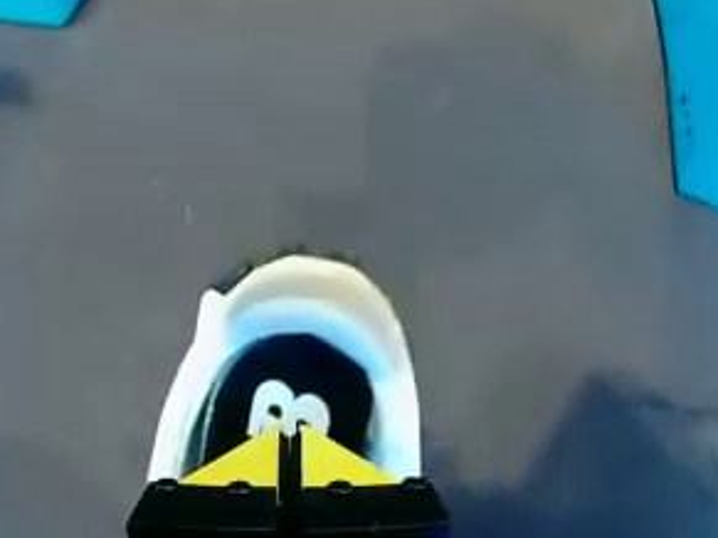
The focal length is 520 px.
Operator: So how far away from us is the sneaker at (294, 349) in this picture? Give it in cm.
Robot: approx. 15 centimeters
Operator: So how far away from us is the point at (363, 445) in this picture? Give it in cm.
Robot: approx. 17 centimeters
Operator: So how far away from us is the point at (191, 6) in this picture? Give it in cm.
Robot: approx. 27 centimeters
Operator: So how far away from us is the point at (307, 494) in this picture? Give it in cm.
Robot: approx. 8 centimeters
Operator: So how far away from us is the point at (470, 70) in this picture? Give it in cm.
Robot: approx. 29 centimeters
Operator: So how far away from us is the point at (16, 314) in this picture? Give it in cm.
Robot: approx. 22 centimeters
